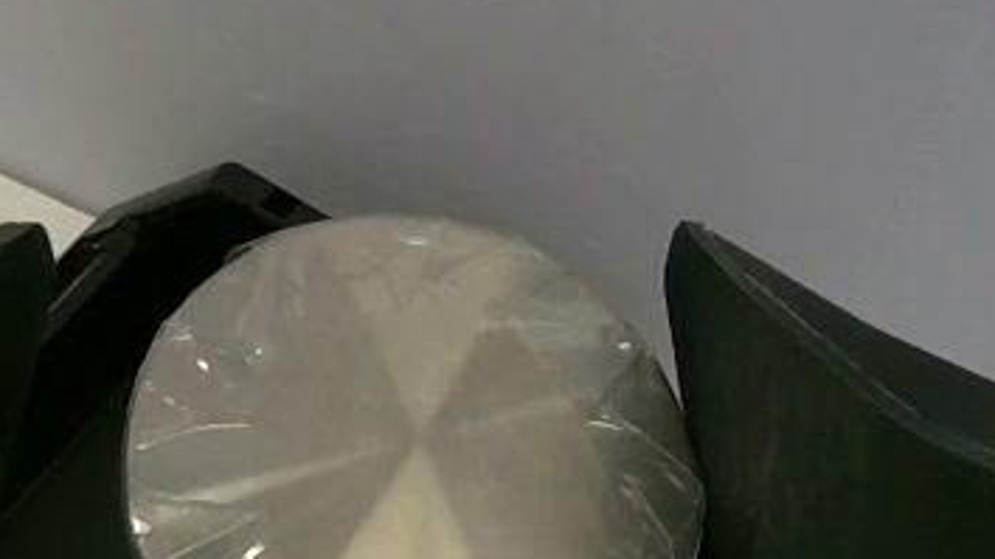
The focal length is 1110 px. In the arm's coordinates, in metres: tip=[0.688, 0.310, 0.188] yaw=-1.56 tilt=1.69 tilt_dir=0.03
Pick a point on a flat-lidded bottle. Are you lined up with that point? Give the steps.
Flat-lidded bottle: at (414, 487)
Where the gripper would land, going straight down: (353, 257)
Error right in the picture: about 0.008 m
Error up in the picture: about -0.036 m
Picture right, in the arm's axes = (cos(yaw), sin(yaw)) = (cos(-1.56), sin(-1.56)) = (0.011, -1.000)
Picture up, in the arm's axes = (-sin(yaw), cos(yaw)) = (1.000, 0.011)
Move = error right * picture right + error up * picture up = 0.008 * (0.011, -1.000) + (-0.036) * (1.000, 0.011) = (-0.036, -0.008) m
Goal = tip + move = (0.688, 0.310) + (-0.036, -0.008) = (0.652, 0.302) m
Distance to move = sqrt((-0.036)^2 + (-0.008)^2) = 0.037 m
Lined up (within 0.02 m)? 0.037 >= 0.02, so no
